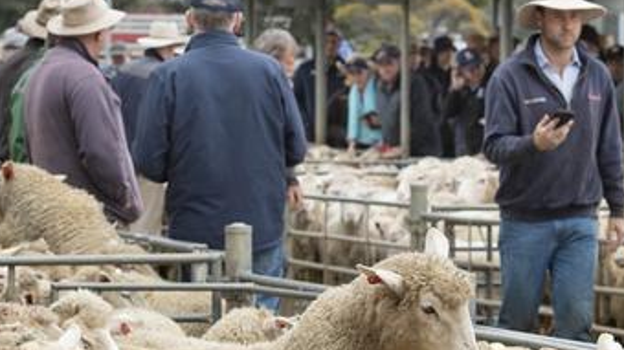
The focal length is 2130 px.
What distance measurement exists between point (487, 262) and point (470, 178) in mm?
4917

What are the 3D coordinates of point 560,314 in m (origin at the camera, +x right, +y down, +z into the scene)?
(1.11, 0.62, 9.52)

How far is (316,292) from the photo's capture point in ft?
27.1

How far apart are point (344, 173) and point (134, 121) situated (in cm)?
505

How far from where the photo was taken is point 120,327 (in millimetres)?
8117

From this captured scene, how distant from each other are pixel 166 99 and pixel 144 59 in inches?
135

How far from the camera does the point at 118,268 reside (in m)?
10.2

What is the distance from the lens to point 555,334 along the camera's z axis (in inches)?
382

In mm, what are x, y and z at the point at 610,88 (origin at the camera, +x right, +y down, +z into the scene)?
(1373, -397, 9841)

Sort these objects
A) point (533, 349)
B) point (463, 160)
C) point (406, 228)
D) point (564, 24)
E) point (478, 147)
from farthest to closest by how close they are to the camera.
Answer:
1. point (478, 147)
2. point (463, 160)
3. point (406, 228)
4. point (564, 24)
5. point (533, 349)

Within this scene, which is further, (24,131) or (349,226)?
(349,226)

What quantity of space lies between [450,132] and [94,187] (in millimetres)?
11275

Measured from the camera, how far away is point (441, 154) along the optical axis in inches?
843

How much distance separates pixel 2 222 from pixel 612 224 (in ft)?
9.80

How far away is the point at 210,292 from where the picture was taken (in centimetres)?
966

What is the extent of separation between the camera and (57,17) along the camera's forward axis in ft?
35.9

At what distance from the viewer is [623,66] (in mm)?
19602

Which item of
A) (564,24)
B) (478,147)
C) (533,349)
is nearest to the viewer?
(533,349)

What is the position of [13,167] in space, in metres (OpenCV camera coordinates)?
(-1.44, -0.04, 10.28)

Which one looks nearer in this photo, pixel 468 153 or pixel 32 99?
pixel 32 99

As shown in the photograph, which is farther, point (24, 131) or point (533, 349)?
point (24, 131)

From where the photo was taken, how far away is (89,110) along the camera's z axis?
10.2 m

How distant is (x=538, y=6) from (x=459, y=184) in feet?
21.7
